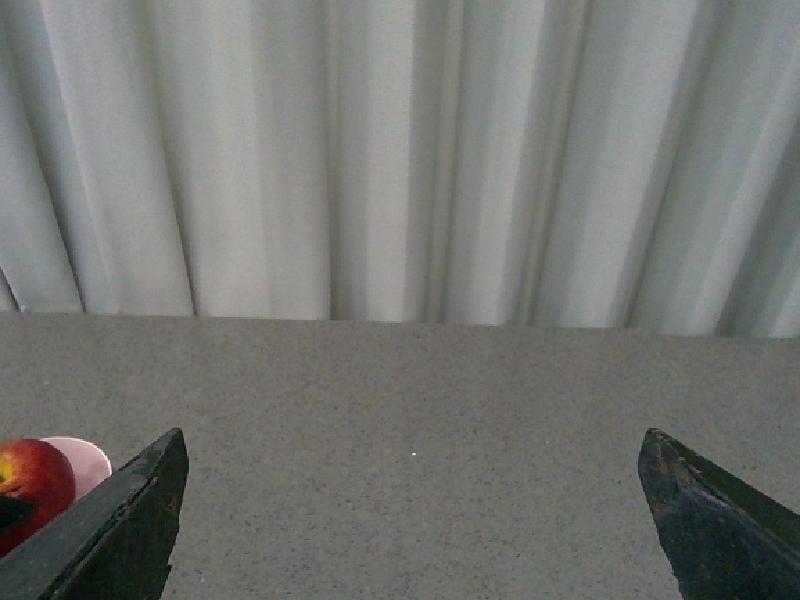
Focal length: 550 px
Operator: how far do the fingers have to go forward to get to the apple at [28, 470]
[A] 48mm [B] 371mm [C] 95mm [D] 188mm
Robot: [D]
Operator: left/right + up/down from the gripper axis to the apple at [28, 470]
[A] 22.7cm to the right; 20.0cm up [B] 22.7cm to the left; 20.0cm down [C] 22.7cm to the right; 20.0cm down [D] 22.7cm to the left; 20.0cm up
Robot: [B]
